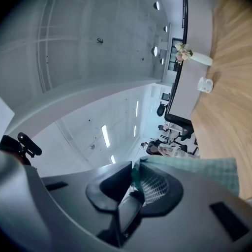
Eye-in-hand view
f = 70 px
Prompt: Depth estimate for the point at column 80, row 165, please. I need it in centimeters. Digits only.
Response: 296

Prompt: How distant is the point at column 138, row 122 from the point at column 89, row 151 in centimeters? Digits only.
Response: 420

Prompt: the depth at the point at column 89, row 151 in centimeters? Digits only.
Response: 336

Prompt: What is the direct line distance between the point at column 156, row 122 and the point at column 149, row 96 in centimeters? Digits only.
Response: 210

